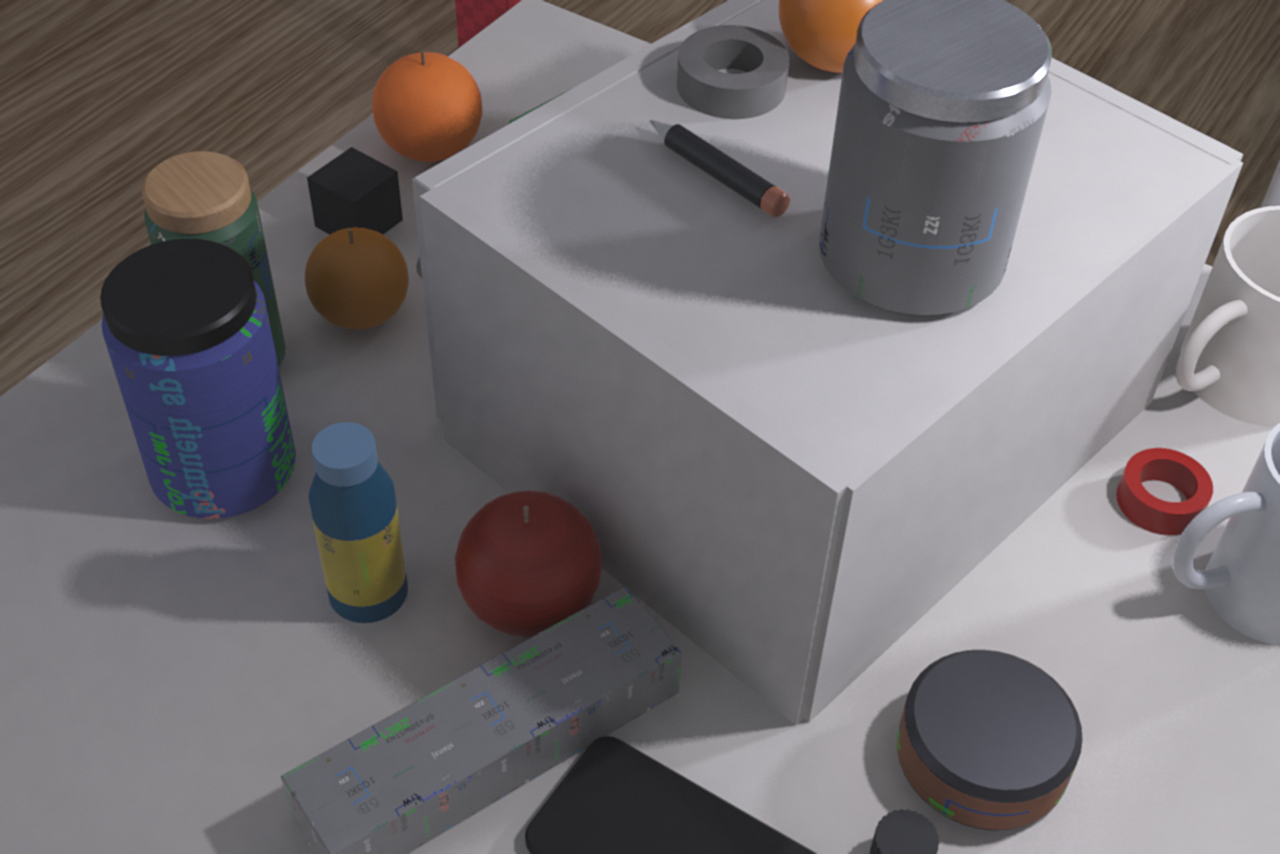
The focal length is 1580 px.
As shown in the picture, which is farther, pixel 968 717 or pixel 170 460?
pixel 170 460

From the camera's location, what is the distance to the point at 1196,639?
83.4 centimetres

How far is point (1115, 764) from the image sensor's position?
0.782m

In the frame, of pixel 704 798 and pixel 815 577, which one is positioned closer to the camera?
pixel 815 577

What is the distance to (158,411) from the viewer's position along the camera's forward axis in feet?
2.640

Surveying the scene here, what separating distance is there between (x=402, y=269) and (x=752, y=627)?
1.090ft

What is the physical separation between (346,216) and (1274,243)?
22.54 inches

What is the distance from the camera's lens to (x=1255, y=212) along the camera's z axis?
928mm

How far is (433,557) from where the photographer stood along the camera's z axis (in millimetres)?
859

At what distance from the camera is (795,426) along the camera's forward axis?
68.5 cm

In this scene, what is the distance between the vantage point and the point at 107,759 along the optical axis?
0.770 metres

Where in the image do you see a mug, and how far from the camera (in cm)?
(1242,551), 81.2 cm

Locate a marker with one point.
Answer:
(723, 168)

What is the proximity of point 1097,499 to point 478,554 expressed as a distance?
1.178 feet

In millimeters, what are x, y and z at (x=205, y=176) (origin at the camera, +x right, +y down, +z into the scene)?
(-236, -136, 859)

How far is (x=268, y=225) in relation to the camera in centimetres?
104.2

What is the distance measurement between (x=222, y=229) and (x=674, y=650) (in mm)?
334

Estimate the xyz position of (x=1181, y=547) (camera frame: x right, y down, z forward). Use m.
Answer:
(0.273, 0.061, 0.799)

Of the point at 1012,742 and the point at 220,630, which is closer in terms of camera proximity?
the point at 1012,742
